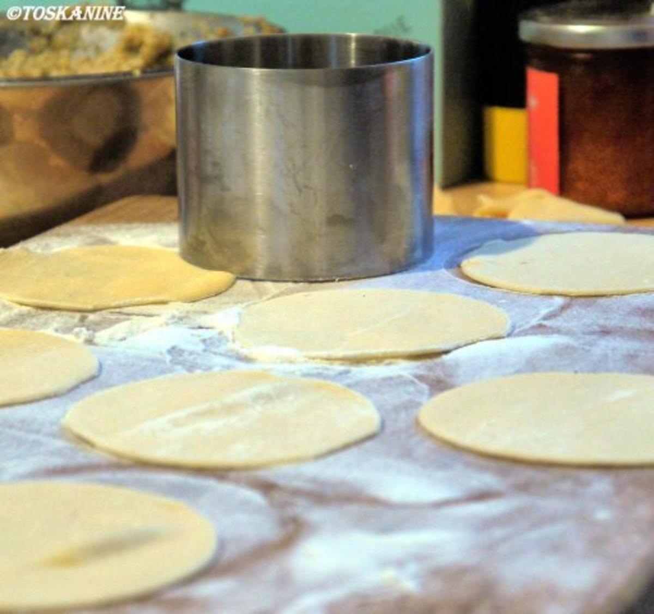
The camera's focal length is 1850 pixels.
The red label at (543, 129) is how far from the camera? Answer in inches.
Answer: 29.4 inches.
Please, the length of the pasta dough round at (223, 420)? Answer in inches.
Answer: Estimated 3.2 inches.
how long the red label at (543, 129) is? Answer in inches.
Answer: Roughly 1.9 inches.
